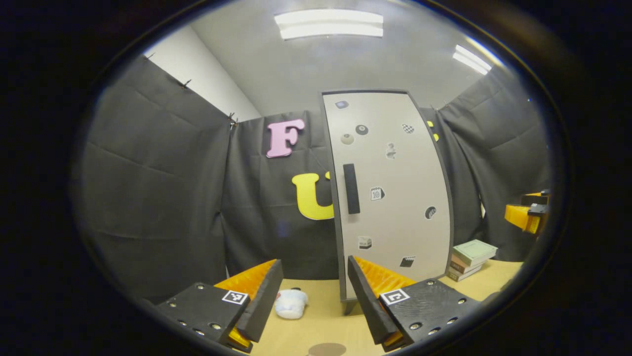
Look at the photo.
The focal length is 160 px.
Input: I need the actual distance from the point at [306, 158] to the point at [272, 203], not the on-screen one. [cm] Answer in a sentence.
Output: Between the point at [306, 158] and the point at [272, 203], the distance is 41.0 cm.
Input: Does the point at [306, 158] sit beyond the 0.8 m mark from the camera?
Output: Yes.
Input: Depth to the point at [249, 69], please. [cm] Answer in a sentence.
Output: The point at [249, 69] appears at a camera distance of 161.0 cm.
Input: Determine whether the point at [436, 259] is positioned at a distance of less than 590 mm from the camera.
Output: Yes.
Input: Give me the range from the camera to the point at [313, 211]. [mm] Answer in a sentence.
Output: The point at [313, 211] lies at roughly 934 mm from the camera.
